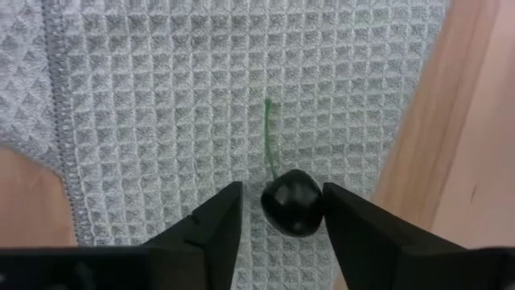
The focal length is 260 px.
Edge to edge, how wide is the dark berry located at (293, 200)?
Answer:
approximately 2.4 cm
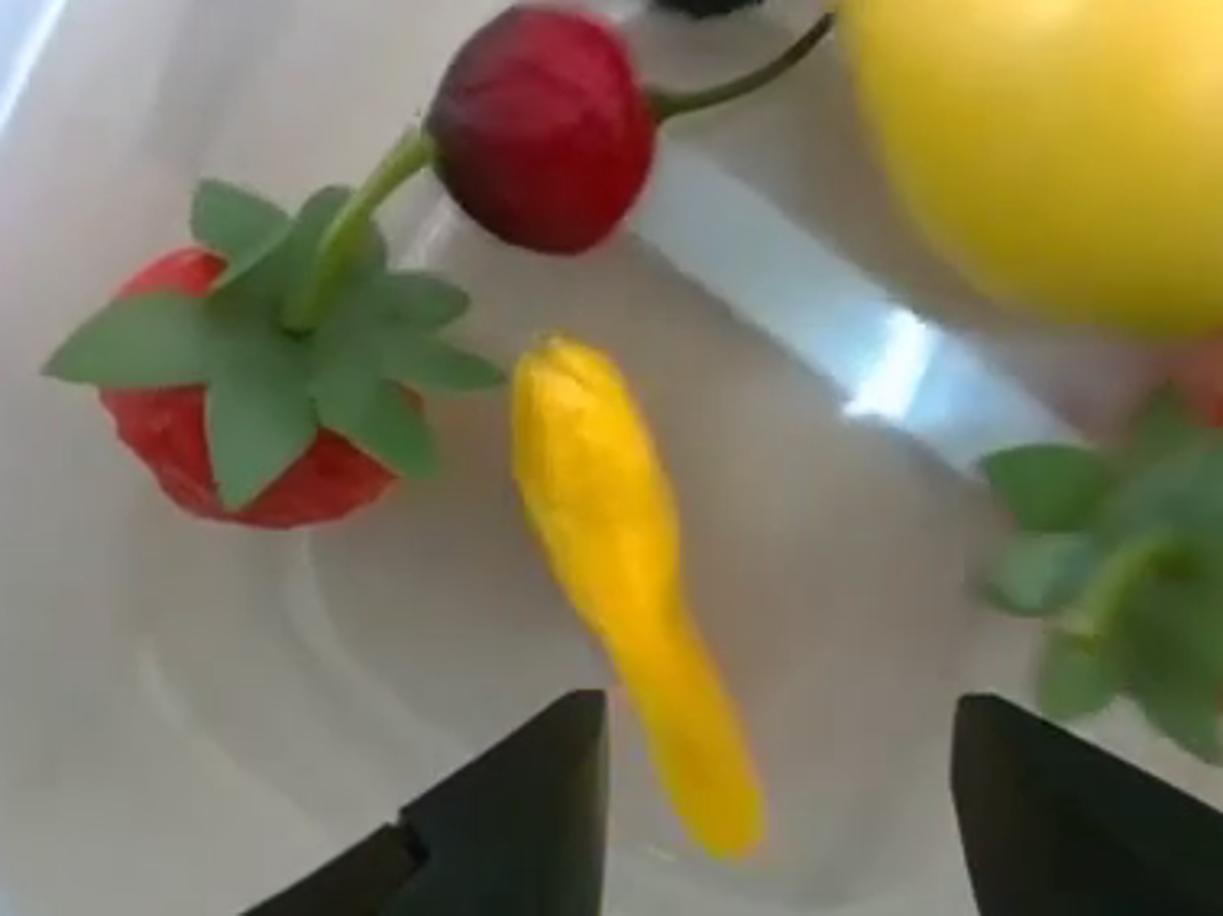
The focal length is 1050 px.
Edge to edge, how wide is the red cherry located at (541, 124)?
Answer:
approximately 2.1 cm
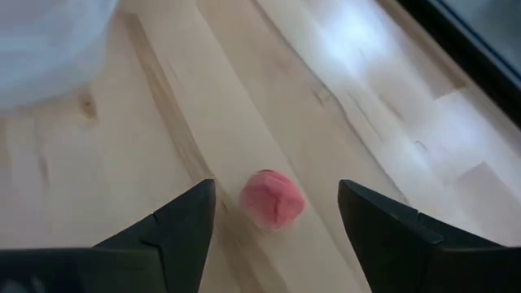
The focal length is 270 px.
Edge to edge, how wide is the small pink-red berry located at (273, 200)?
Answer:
approximately 2.9 cm
